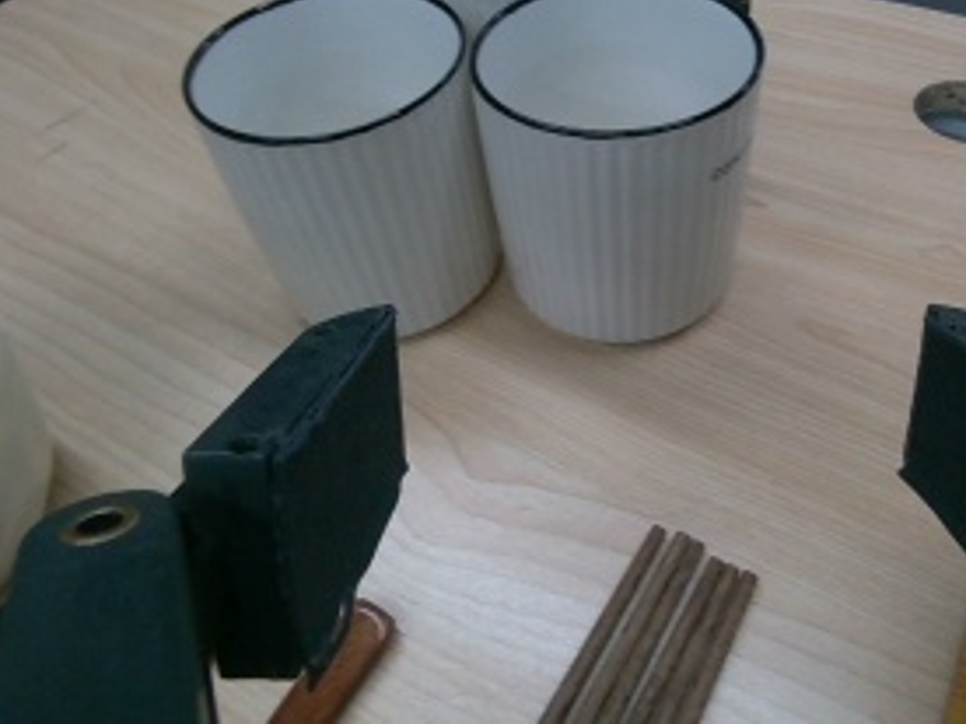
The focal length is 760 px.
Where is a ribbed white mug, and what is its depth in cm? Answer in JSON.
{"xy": [621, 57], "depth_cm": 26.2}
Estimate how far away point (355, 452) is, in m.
0.069
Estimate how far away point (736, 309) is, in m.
0.281
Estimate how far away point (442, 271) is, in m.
0.260
